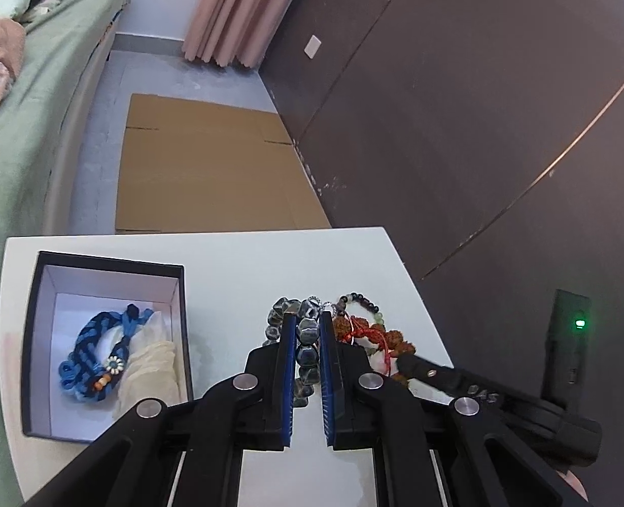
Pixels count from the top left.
closer one? the black box @ (50, 267) / the white table @ (252, 273)
Reply in plain English. It looks like the black box is nearer.
Please tell me the depth of the dark wall panel @ (507, 95) as seen from the camera. No need to be exact. Reply in plain English. Maybe 55 cm.
what depth is the spot at pixel (152, 265) at
No need to be exact. Reply in plain English. About 19 cm from the camera.
How far does the spot at pixel (391, 87) lie from the point of view of this shot? No need to be exact. Reply in plain English. I'd estimate 83 cm.
i need the depth for the spot at pixel (88, 401)
No need to be exact. Reply in plain English. I'd estimate 15 cm.
camera to the spot at pixel (528, 438) distance pls
No need to be exact. Reply in plain English. It's 12 cm away.
Do you think the spot at pixel (306, 161) or the spot at pixel (419, 40) is closer to the camera? Reply in plain English. The closer one is the spot at pixel (419, 40).
